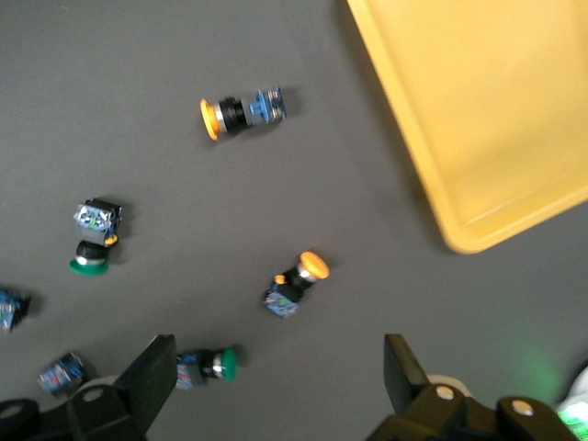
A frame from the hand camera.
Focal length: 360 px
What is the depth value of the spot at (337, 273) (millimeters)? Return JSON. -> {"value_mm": 438}
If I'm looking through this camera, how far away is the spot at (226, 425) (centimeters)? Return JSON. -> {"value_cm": 50.0}
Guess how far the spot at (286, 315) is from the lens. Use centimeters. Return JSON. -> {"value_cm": 42.3}
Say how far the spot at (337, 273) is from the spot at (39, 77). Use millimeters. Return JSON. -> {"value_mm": 381}
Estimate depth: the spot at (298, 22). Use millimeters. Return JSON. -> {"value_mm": 350}
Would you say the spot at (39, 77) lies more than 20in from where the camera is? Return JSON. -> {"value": false}
